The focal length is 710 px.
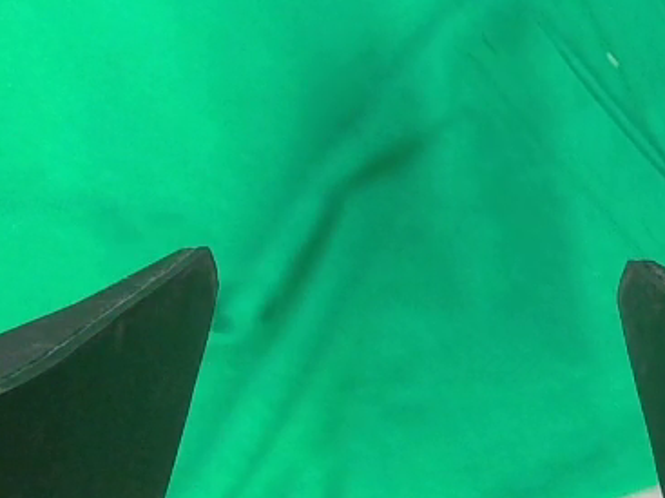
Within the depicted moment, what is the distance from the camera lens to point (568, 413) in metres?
0.22

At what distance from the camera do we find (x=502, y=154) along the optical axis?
21.2cm

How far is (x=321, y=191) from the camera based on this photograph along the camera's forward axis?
9.08 inches

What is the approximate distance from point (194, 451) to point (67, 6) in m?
0.16

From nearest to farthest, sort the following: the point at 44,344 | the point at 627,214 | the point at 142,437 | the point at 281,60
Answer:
the point at 44,344 → the point at 142,437 → the point at 627,214 → the point at 281,60

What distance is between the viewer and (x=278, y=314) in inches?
9.48

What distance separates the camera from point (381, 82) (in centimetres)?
21.9

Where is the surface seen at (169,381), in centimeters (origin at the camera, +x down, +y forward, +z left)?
(2.3, 13.4, 2.9)

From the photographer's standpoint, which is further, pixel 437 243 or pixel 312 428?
pixel 312 428

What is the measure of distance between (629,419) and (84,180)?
0.642 feet

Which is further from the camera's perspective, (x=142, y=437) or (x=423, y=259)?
(x=423, y=259)

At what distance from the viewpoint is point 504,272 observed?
218 mm

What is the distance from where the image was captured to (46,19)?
24.6 cm

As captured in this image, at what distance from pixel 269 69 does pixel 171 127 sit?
1.53 inches

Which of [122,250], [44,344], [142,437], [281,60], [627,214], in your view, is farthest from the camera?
[122,250]

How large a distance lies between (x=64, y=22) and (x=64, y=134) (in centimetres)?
3.8

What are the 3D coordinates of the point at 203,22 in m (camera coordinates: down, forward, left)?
(-0.074, 0.232, 0.041)

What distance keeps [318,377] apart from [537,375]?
2.82 inches

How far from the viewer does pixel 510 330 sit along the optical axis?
221 millimetres

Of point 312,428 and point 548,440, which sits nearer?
point 548,440

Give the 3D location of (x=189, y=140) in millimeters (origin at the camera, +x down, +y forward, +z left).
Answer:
(-36, 240, 47)

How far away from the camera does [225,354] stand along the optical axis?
24.8 cm

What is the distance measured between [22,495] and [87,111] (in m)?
0.18
